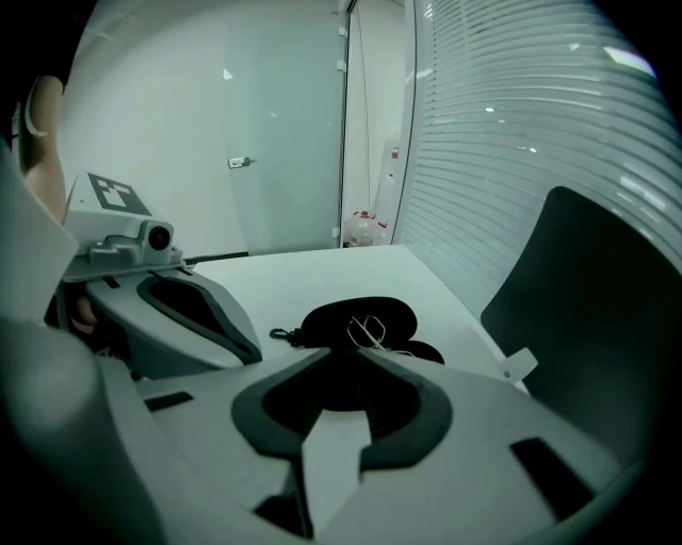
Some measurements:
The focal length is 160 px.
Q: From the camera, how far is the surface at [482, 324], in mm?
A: Estimated at 199 mm.
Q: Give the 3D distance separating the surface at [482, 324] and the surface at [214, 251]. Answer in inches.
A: approx 68.7 in
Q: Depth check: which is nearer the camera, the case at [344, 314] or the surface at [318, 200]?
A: The case at [344, 314] is closest.
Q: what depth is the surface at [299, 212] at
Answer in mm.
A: The camera is 1209 mm from the surface at [299, 212].
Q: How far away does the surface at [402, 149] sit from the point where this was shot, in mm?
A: Somewhere near 364 mm.
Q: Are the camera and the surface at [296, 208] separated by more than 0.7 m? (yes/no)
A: Yes.
